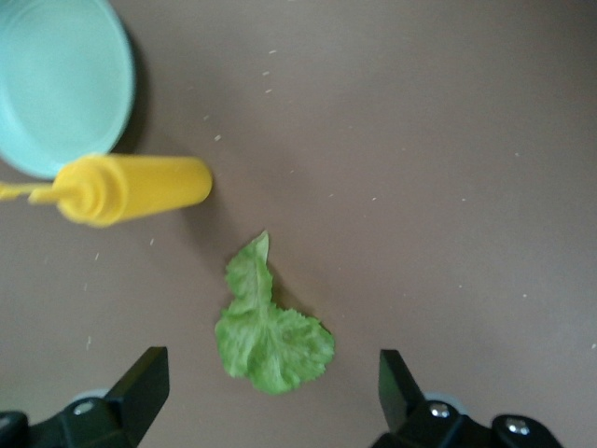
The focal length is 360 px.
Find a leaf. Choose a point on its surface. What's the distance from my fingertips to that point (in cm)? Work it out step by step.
Where the fingertips would meet: at (276, 357), depth ≈ 16.4 cm
Leaf: at (270, 336), depth ≈ 37.3 cm
Ahead = object depth - fingertip depth = 37.3 - 16.4 = 20.9 cm
Right of the fingertips ≈ -2.1 cm
Down from the fingertips ≈ 5.5 cm
Straight-line distance = sqrt(ahead^2 + right^2 + down^2) = sqrt(20.9^2 + (-2.1)^2 + 5.5^2) = 21.7 cm
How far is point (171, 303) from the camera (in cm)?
40.1
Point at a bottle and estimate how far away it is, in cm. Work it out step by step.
Position in the image: (131, 191)
Edges: (105, 155), (108, 226)
Size in pixels = sqrt((108 - 105)^2 + (226 - 155)^2) = 71 px
True size ≈ 4.7 cm
Distance = focal length * true size / size in pixels = 360 * 4.7 / 71 = 23.8 cm
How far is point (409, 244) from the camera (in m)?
0.34
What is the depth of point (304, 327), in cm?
36.0
